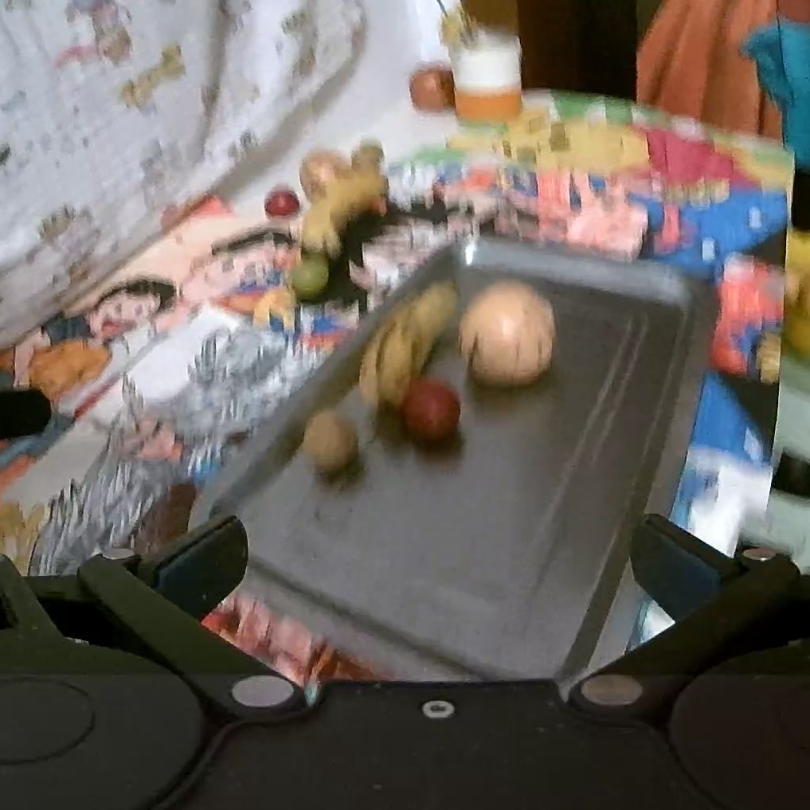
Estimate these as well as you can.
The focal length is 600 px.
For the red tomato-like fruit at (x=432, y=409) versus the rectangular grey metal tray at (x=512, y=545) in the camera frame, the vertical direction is up.
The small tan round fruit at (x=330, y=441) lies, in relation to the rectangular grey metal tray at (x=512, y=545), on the left side of it in the image.
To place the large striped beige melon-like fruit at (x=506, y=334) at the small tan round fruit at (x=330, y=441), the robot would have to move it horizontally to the left in the image.
